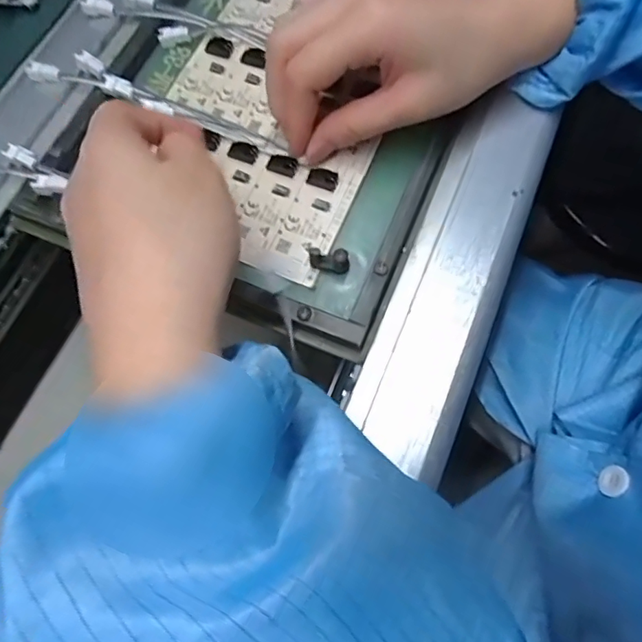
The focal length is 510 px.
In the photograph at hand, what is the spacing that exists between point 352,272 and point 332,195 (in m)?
0.047

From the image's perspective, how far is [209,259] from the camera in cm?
17.1

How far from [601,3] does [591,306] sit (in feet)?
0.925

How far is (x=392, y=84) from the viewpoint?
24.5 cm

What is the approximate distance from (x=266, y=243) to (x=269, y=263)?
0.012m

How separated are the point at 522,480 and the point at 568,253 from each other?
1.129 ft

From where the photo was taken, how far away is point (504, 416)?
0.444 metres

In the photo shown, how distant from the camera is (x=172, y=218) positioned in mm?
169

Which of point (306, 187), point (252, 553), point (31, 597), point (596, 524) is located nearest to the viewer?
point (31, 597)

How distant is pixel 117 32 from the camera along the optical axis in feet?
1.040

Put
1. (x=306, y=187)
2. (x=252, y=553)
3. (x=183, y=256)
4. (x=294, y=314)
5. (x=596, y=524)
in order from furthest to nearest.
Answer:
(x=596, y=524) > (x=306, y=187) > (x=294, y=314) > (x=183, y=256) > (x=252, y=553)

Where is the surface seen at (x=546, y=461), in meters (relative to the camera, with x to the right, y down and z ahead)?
(0.158, 0.098, 0.356)

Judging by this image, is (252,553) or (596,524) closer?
(252,553)

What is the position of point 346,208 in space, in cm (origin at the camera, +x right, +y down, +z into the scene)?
(1.4, -6.1, 27.5)

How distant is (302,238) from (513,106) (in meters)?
0.137

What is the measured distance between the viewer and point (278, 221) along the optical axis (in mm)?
272

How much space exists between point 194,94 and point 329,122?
94 mm

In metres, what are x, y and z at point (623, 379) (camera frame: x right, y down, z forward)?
(0.235, 0.045, 0.394)

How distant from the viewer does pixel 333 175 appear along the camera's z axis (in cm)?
27.2

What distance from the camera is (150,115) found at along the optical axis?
23.3cm

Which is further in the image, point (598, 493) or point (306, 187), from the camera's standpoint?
point (598, 493)

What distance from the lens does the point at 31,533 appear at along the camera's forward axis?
111 millimetres

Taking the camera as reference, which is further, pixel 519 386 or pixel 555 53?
pixel 519 386
